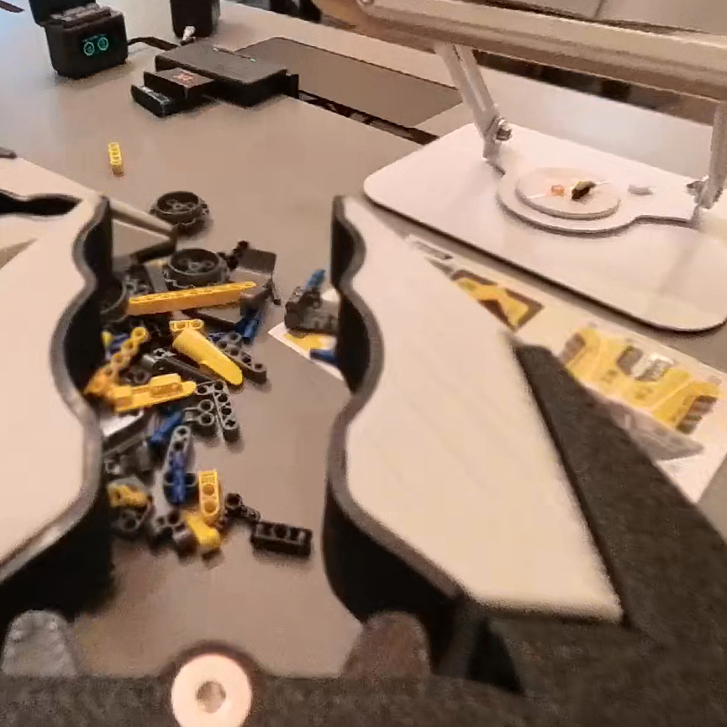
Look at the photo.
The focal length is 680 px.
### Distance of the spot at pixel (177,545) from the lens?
25.7 cm

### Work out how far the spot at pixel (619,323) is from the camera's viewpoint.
38.2 cm

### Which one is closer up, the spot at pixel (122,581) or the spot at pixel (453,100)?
the spot at pixel (122,581)

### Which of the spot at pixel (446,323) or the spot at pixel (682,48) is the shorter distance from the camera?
the spot at pixel (446,323)

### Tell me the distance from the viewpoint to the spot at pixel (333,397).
32.5 cm

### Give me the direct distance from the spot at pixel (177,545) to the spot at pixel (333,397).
10.2 cm

